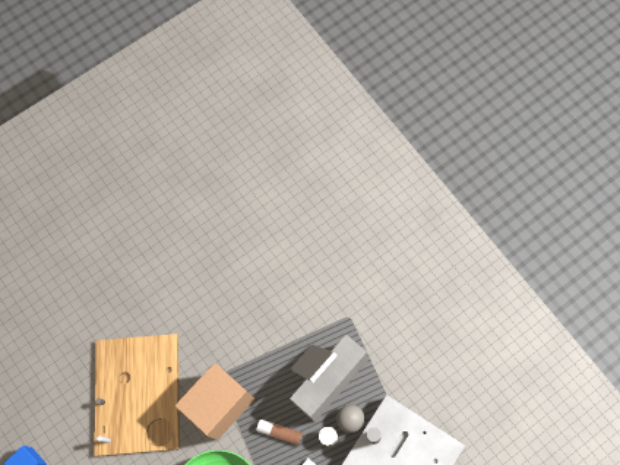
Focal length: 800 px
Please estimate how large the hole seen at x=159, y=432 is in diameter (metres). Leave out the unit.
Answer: 0.040
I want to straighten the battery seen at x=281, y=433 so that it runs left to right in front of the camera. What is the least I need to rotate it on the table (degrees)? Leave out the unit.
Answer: 19
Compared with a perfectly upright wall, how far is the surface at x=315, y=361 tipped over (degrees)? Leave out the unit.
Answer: 25
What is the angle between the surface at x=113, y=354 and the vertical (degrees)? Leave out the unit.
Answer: 90
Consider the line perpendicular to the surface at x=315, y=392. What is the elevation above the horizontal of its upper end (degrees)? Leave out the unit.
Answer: 90
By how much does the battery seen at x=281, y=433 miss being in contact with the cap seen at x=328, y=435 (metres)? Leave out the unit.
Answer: 0.024
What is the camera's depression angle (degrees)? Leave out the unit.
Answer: 70
